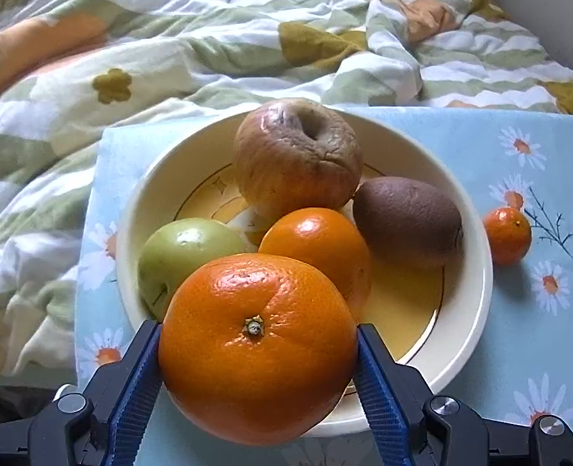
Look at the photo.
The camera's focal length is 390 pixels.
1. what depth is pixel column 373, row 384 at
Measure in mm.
95 mm
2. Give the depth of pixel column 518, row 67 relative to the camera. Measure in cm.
72.1 cm
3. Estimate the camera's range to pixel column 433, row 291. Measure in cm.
21.1 cm
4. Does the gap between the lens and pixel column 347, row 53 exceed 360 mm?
yes
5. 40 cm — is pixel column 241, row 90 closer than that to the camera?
no
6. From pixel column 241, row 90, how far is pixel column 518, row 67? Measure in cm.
64.6 cm
